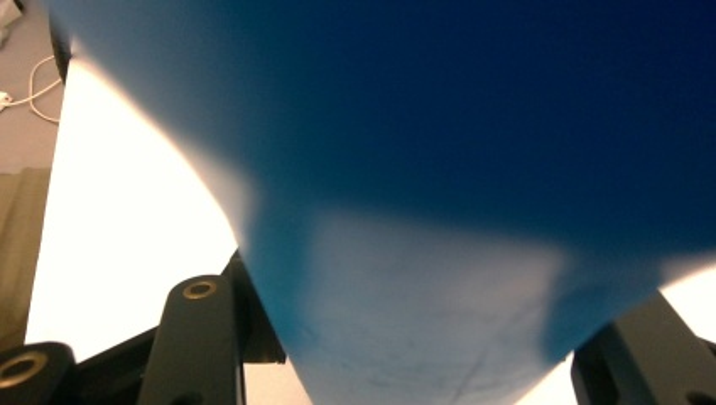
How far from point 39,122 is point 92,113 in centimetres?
135.5

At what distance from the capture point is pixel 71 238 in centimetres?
18.9

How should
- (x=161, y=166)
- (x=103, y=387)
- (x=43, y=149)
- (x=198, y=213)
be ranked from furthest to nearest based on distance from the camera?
(x=43, y=149) → (x=161, y=166) → (x=198, y=213) → (x=103, y=387)

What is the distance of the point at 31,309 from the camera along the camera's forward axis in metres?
0.168

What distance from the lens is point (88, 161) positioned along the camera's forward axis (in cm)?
22.2

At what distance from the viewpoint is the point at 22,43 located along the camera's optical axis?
1.510m

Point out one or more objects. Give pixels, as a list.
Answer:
- blue bottle (438,169)

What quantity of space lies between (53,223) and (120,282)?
6.1 centimetres

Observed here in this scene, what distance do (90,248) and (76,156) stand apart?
7.5cm

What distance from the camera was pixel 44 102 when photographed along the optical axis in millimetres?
1291

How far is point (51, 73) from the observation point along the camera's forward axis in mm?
1379

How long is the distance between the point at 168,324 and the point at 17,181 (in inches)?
15.49

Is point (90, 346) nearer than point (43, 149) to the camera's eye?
Yes

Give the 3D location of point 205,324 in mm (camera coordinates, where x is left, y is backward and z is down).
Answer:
(26, -63, 21)

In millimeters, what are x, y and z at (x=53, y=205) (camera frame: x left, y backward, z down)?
(170, -203, 2)

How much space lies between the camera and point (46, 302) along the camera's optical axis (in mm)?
169

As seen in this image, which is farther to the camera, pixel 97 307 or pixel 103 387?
pixel 97 307

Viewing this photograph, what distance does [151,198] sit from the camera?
0.203 m
